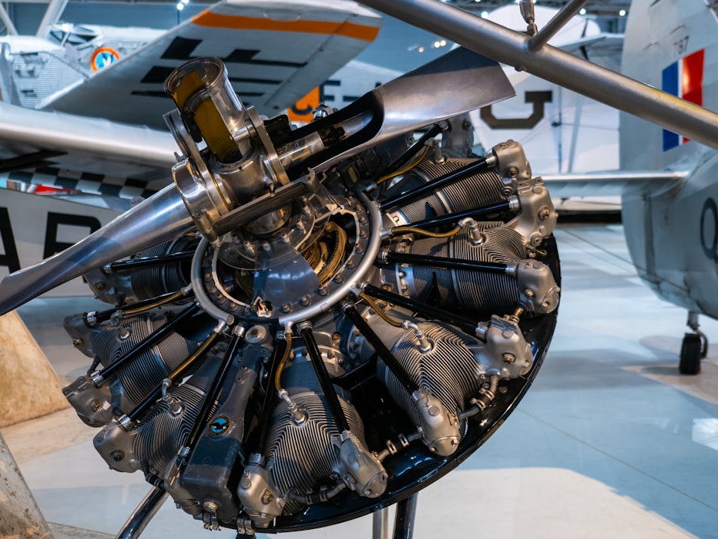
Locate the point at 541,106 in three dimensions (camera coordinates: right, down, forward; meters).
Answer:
(4.05, -3.63, 16.16)

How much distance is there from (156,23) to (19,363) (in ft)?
78.8

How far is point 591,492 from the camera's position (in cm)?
401

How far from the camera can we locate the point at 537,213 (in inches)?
79.3

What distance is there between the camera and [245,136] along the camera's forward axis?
173 cm

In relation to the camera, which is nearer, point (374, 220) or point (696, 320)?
point (374, 220)

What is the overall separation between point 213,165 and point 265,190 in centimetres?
14

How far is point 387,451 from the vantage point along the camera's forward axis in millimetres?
1744

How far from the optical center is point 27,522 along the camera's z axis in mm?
2825

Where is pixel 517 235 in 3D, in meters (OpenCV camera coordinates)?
(0.44, -0.09, 2.03)

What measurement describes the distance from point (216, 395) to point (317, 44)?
7027mm

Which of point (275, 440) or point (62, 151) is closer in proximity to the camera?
point (275, 440)

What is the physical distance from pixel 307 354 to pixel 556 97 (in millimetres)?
15397

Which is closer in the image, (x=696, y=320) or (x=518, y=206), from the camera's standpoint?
(x=518, y=206)

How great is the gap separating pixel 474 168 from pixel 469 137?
428mm

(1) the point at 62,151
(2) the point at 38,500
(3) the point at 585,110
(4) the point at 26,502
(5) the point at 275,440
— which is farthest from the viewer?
(3) the point at 585,110

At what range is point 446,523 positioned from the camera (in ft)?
12.0

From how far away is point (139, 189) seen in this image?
705 centimetres

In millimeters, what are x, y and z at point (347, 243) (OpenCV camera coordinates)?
(-34, -75, 2078)

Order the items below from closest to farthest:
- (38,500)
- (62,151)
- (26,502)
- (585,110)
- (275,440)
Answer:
(275,440)
(26,502)
(38,500)
(62,151)
(585,110)

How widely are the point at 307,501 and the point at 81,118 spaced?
496cm

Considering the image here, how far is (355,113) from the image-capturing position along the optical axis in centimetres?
186

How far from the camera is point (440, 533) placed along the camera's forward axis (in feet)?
11.7
